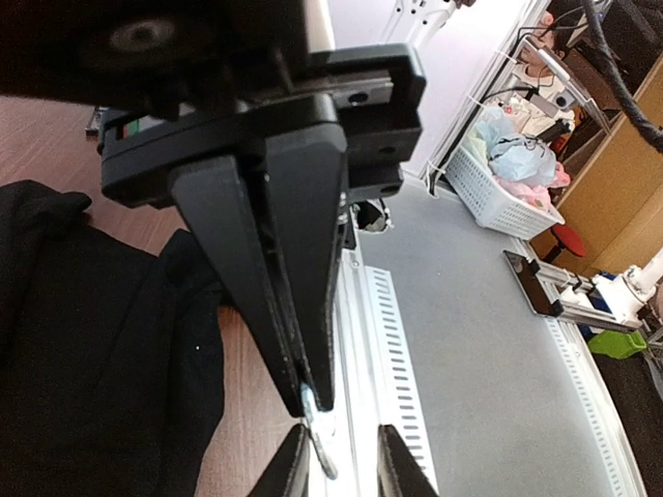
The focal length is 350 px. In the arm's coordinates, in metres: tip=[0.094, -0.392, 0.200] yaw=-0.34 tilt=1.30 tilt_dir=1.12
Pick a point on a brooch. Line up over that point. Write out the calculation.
Brooch: pixel (320, 440)
Going straight down, the gripper lands: below the picture
Offset right in the picture ≈ -0.008 m
Offset up in the picture ≈ -0.002 m
Picture right, in the arm's axes = (cos(yaw), sin(yaw)) = (cos(-0.34), sin(-0.34)) = (0.943, -0.333)
Picture up, in the arm's axes = (-sin(yaw), cos(yaw)) = (0.333, 0.943)
Move = offset right × picture right + offset up × picture up = -0.008 × (0.943, -0.333) + (-0.002) × (0.333, 0.943) = (-0.008, 0.001) m
Target = tip + move = (0.094, -0.392) + (-0.008, 0.001) = (0.086, -0.391) m
Distance to move = √((-0.008)² + 0.001²) = 0.008 m
Lined up before moving (within 0.02 m)? 0.008 < 0.02, so yes
